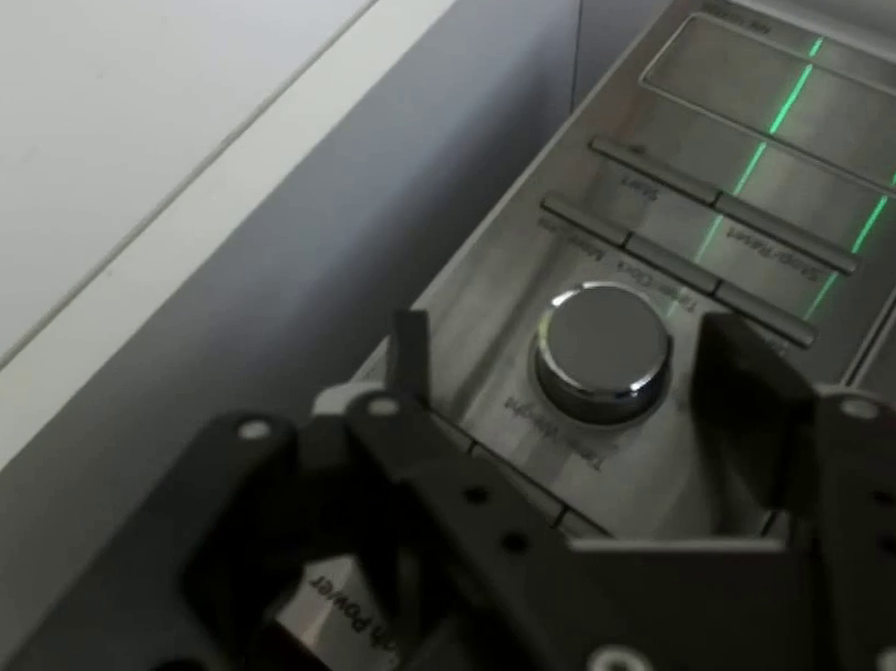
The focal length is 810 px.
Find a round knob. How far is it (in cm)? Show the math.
Pixel: (604, 340)
Opposite edges: (595, 423), (610, 283)
Size in the image = sqrt((610 - 595)**2 + (423 - 283)**2) = 141 px
Physical size ~ 3.0 cm
Depth = focal length * physical size / size in the image = 810 * 3.0 / 141 = 17.2 cm
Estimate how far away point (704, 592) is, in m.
0.090
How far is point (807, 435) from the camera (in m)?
0.129
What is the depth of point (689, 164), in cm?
20.1
